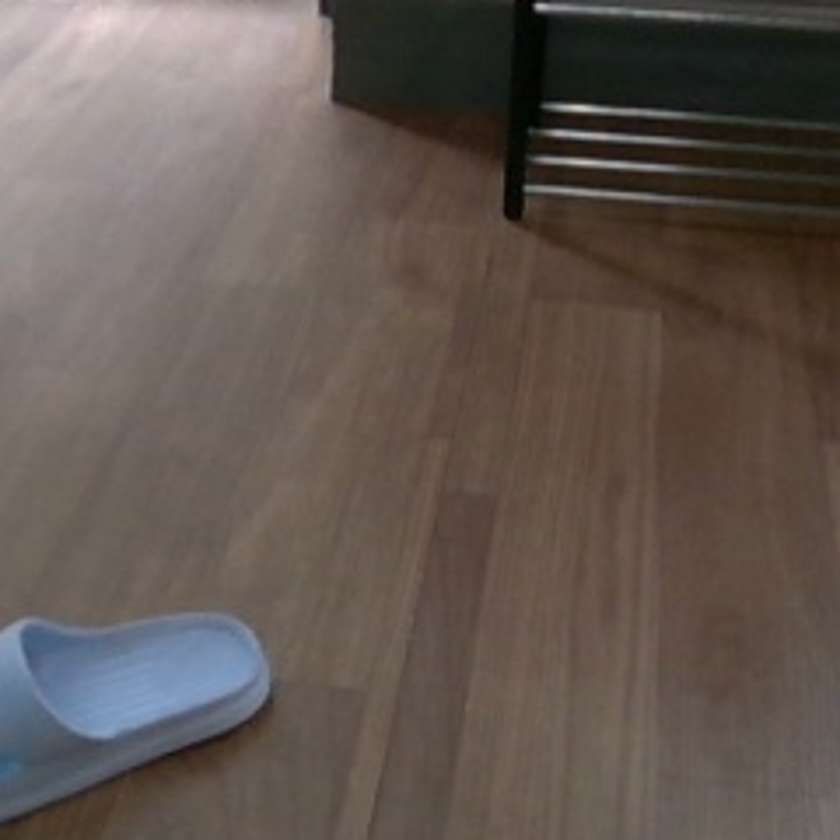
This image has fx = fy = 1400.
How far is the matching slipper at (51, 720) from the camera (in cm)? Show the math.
Physical span ≈ 9.0 cm
Endpoints: (13, 628), (80, 790)
Span in pixels = √((80 − 13)² + (790 − 628)²) = 175 px
Depth = focal length × physical span ÷ span in pixels = 1400 × 9.0 ÷ 175 = 72.0 cm
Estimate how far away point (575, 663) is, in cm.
78.8
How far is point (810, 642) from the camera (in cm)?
80.0
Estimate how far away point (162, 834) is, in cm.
69.9
